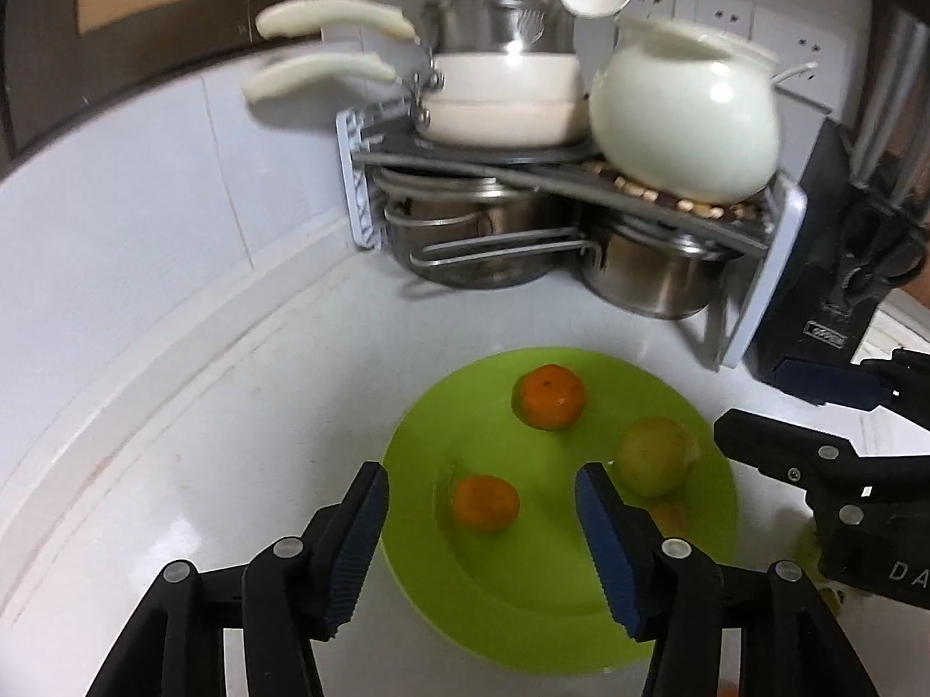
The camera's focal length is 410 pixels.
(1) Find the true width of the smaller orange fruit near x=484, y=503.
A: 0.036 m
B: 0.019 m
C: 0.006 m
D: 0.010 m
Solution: A
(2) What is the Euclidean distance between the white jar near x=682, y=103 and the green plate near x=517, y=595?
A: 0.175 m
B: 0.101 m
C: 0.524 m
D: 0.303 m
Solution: D
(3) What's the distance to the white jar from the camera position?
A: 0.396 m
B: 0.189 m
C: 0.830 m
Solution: B
